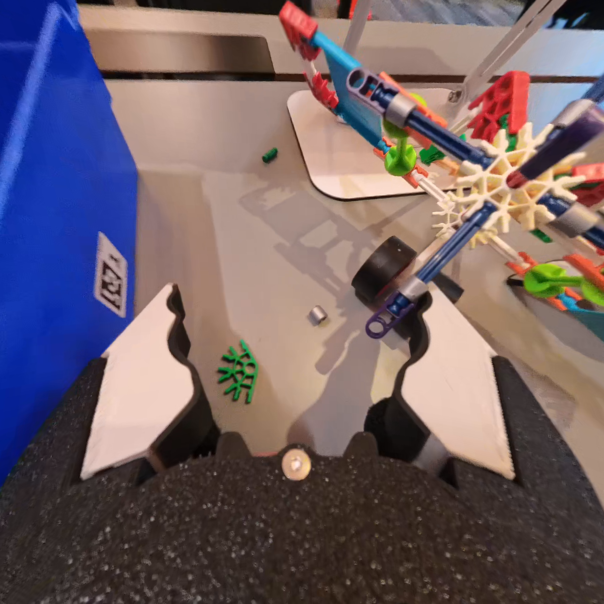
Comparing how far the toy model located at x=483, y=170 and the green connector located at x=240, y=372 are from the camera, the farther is the green connector.
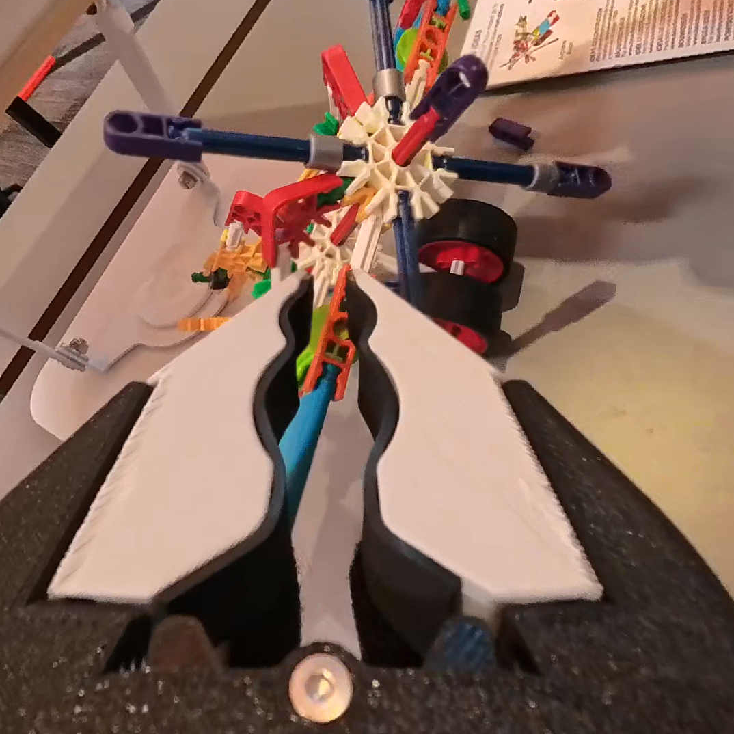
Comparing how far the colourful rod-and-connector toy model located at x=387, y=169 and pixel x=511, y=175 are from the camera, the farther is pixel x=511, y=175.
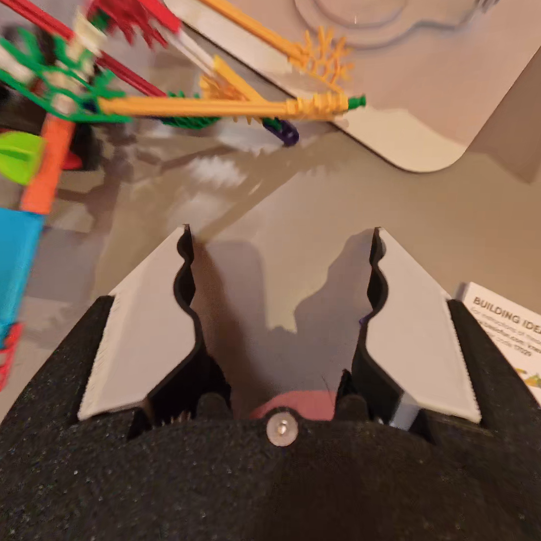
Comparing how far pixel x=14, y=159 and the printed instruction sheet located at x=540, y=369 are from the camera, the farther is the printed instruction sheet located at x=540, y=369.
